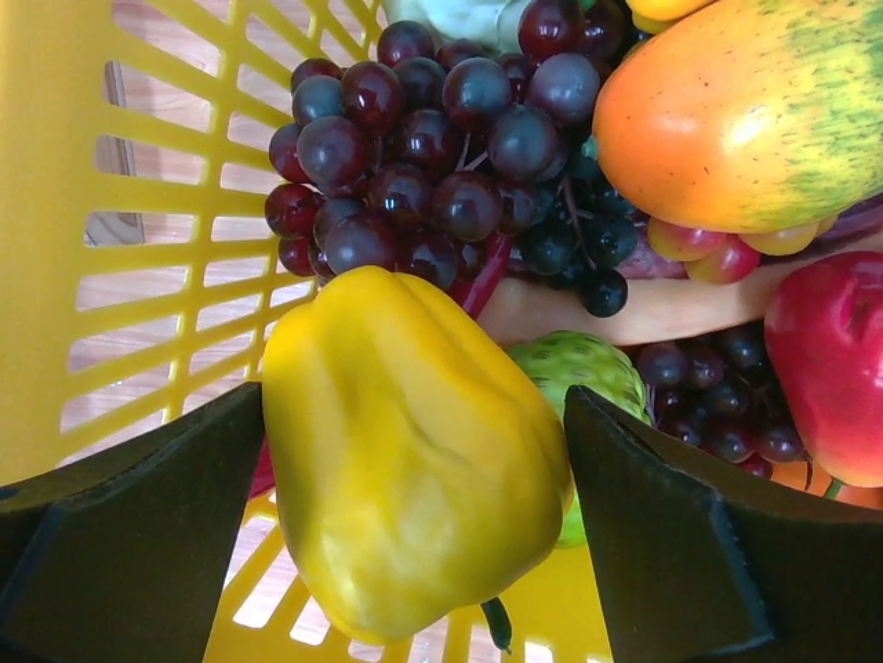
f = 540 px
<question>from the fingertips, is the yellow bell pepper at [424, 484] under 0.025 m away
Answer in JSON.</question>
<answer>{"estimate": false}</answer>
